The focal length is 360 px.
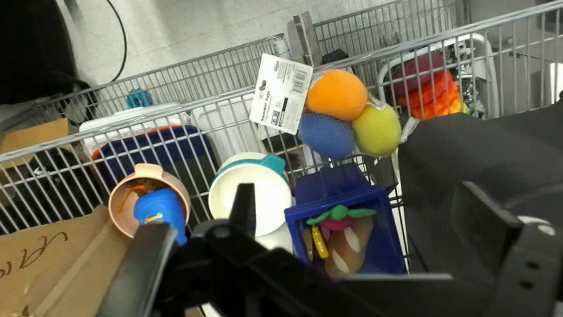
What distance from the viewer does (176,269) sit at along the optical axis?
0.357ft

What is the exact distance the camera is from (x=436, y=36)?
51.9 cm

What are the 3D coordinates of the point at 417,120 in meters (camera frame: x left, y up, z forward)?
(-0.207, 0.058, 0.550)

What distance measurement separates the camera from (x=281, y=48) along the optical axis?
3.433 ft

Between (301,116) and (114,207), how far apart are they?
0.32 metres

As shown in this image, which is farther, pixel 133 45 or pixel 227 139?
pixel 133 45

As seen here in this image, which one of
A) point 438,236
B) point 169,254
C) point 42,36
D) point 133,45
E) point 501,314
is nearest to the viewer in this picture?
point 501,314

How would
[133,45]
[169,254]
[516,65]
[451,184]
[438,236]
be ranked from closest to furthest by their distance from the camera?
[169,254] → [451,184] → [438,236] → [516,65] → [133,45]

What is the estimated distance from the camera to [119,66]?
1.22 metres

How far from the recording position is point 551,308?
7.5 cm

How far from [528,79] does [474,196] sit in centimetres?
93.5

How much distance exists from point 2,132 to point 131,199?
685 millimetres

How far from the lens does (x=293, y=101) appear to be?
517mm

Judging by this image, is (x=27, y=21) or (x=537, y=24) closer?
(x=537, y=24)

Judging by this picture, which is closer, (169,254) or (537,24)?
(169,254)

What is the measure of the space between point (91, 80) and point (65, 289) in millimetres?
936

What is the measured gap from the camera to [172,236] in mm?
112

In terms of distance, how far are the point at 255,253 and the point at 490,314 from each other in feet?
0.18

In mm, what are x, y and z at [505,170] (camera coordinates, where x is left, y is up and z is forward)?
(-198, -10, 317)

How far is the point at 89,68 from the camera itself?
1.22 meters

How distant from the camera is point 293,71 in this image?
0.50 metres

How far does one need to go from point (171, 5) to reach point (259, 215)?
855 mm

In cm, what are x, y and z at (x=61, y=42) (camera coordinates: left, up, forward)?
(65.7, 34.6, 110.8)
